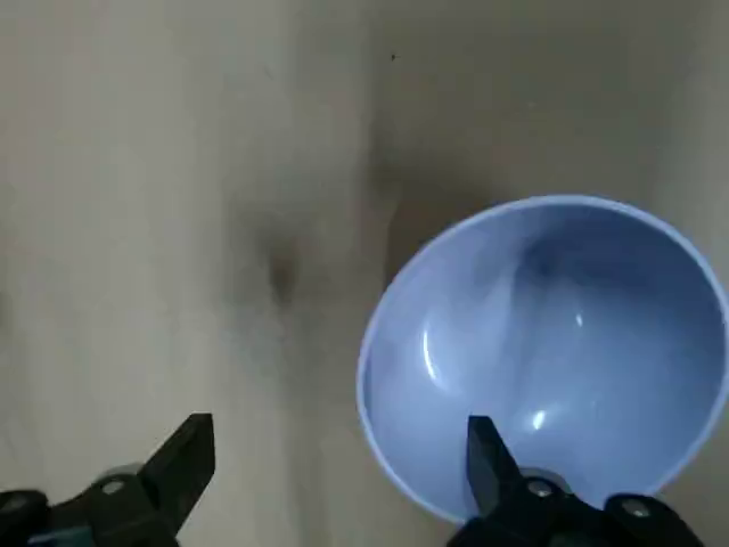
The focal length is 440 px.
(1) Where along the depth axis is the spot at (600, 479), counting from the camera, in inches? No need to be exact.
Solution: The spot at (600, 479) sits about 7 inches away.
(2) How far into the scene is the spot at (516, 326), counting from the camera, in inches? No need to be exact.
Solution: Looks like 8 inches.
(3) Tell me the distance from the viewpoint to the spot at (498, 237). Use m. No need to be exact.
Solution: The spot at (498, 237) sits about 0.18 metres away.
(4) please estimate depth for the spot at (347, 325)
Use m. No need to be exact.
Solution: It's about 0.21 metres away.
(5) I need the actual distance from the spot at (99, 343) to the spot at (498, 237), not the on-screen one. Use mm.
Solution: Roughly 192 millimetres.
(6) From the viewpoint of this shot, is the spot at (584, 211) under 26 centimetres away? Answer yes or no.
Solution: Yes
